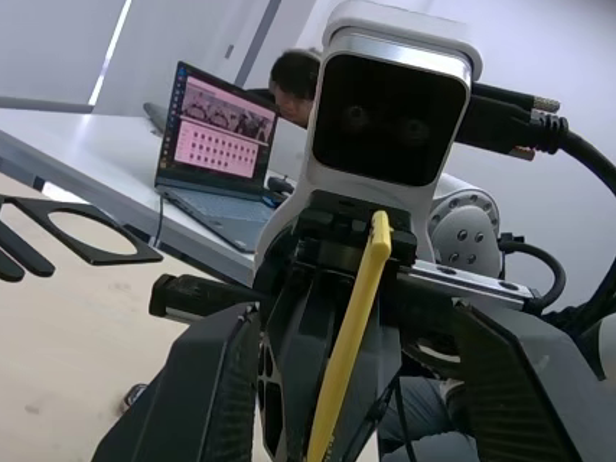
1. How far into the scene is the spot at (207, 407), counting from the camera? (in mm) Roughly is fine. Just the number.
66
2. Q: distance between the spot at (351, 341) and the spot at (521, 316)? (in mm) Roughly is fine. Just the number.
34
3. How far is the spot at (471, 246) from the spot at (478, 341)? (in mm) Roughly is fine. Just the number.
203
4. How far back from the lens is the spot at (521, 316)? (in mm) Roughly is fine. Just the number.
85
